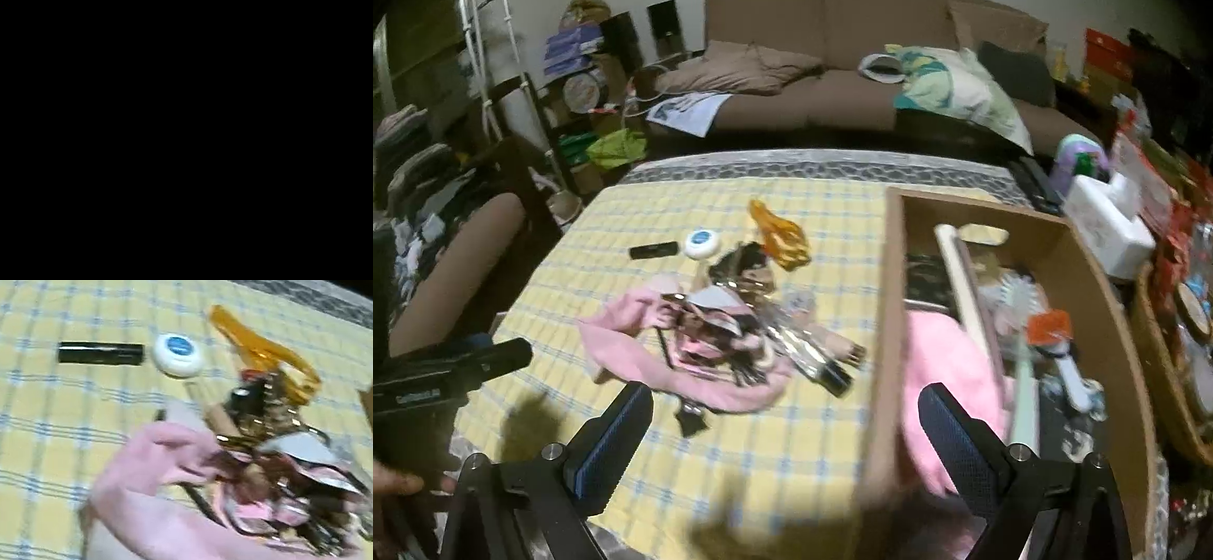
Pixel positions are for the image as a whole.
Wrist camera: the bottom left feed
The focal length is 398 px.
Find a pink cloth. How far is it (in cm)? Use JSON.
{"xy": [155, 513], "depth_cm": 21.2}
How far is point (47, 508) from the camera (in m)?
0.238
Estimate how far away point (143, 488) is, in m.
0.239
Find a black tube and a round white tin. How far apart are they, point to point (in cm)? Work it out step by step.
Black tube: pixel (101, 353), depth: about 31.6 cm
Round white tin: pixel (178, 351), depth: about 33.8 cm
Gap across the image: about 6.4 cm
Depth gap = 33.8 - 31.6 = 2.2 cm
Total distance = sqrt(gap across the image^2 + depth gap^2) = sqrt(6.4^2 + 2.2^2) = 6.8 cm
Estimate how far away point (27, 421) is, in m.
0.270
